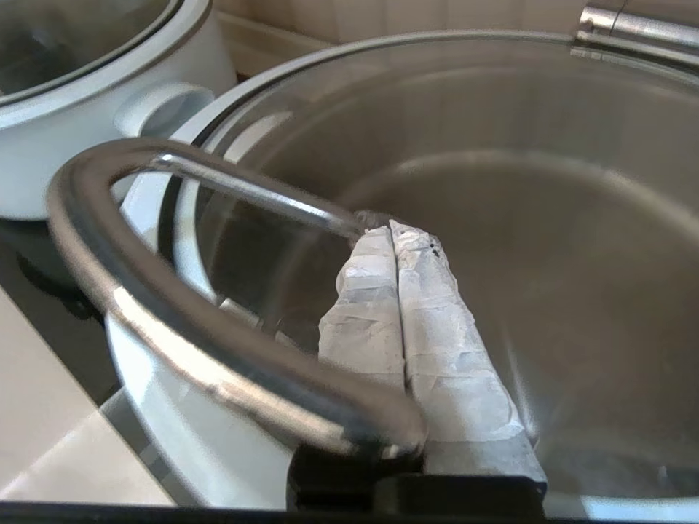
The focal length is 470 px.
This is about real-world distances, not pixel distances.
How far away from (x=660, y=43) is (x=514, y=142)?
0.103m

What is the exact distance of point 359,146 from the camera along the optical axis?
0.311m

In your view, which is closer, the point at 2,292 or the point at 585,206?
the point at 585,206

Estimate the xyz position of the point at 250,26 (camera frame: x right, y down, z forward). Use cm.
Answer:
(-13.0, -31.0, 61.7)

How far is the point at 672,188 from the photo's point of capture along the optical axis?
276 mm

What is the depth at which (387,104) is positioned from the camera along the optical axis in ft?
1.023

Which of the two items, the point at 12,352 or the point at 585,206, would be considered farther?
the point at 12,352

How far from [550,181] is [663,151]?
0.066 meters

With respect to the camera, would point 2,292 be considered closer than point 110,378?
No

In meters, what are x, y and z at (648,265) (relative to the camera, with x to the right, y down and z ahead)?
(0.174, 0.002, 0.269)

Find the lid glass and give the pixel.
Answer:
(580, 241)

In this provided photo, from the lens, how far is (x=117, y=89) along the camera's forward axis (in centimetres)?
37.7

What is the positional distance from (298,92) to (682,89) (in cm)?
22.8

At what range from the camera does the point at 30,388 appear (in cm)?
34.1

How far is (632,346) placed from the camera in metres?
0.250

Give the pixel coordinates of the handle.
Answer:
(129, 268)

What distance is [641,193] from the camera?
28.6cm

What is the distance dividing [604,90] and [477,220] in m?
0.112

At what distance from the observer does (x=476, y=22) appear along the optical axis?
0.409m
